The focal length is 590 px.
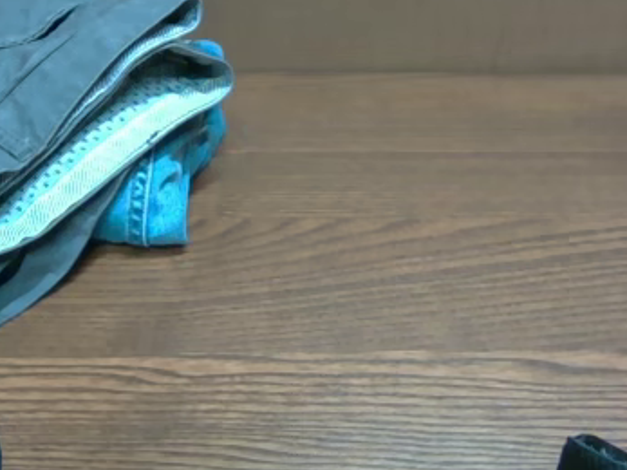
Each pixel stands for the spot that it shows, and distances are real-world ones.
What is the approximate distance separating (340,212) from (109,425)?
0.214m

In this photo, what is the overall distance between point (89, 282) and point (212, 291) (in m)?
0.075

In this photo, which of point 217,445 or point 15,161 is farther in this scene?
point 15,161

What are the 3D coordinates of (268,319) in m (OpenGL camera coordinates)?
(-0.026, -0.047, -0.330)

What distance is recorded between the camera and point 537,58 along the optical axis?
624mm

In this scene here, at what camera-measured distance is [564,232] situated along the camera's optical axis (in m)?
0.409

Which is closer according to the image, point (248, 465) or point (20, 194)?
point (248, 465)

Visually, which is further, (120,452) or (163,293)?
(163,293)

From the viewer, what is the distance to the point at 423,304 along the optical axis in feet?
1.136

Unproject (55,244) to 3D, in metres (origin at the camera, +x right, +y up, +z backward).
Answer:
(-0.149, -0.006, -0.330)

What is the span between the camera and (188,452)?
0.261 meters

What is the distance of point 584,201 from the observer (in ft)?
1.445

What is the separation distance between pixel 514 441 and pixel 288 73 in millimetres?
435

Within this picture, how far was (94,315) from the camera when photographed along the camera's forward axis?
0.325 meters

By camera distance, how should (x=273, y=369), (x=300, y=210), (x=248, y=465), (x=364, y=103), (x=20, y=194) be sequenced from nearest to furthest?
(x=248, y=465)
(x=273, y=369)
(x=20, y=194)
(x=300, y=210)
(x=364, y=103)

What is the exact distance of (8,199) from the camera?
0.321 meters

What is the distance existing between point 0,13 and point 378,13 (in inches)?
13.25

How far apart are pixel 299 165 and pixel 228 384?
0.708 ft

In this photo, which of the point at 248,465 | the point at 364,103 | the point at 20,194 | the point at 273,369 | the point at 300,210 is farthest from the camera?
the point at 364,103

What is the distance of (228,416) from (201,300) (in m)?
0.082

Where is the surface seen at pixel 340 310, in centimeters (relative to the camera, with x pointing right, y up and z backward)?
(1.5, -4.3, -33.8)

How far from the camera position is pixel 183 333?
1.042 ft

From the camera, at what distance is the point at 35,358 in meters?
0.298
